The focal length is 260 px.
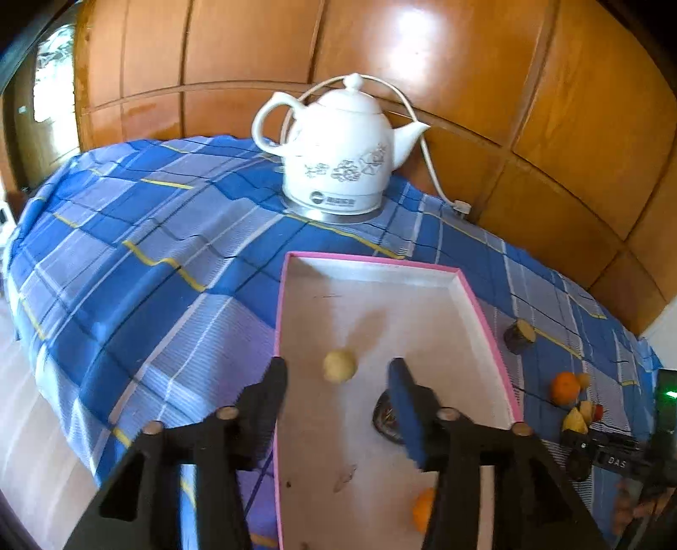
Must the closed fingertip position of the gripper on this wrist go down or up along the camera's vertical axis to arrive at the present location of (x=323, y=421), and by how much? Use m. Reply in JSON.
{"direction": "down", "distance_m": 0.053}

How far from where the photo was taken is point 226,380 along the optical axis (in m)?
0.16

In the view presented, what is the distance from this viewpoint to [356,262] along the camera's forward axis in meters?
0.25

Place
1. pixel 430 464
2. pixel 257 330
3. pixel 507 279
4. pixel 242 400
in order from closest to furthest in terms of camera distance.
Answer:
pixel 430 464, pixel 242 400, pixel 257 330, pixel 507 279

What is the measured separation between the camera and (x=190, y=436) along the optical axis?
65 millimetres

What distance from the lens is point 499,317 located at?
0.28 m

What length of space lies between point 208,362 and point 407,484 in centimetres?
16.5

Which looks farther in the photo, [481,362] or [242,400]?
[481,362]

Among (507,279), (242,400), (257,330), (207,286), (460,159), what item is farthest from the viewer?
(460,159)

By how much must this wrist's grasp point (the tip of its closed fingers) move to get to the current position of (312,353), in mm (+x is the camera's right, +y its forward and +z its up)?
(-19, 70, -11)

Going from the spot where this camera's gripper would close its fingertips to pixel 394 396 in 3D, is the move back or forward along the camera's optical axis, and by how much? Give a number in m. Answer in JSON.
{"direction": "back", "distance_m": 0.031}

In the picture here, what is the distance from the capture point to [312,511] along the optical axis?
12.2 centimetres

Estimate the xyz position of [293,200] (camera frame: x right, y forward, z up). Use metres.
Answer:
(-0.058, 0.333, 0.128)

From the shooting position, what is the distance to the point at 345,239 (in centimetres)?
30.9

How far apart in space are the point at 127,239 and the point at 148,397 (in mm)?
197

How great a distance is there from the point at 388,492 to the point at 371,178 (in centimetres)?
32.0

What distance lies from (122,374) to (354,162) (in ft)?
1.03

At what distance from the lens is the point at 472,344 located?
0.23 meters

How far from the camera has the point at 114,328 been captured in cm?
15.4

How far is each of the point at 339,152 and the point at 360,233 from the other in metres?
0.10

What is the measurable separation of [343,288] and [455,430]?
7.65 inches

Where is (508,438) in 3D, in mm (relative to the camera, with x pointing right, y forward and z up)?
(55, 60, -46)

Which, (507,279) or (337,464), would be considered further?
(507,279)

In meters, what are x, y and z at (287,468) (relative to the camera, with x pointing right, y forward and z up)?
(-0.031, 0.140, -0.112)

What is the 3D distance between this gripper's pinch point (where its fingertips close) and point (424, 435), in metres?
0.07

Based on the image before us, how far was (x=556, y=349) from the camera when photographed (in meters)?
0.27

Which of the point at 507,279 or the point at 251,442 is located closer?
the point at 251,442
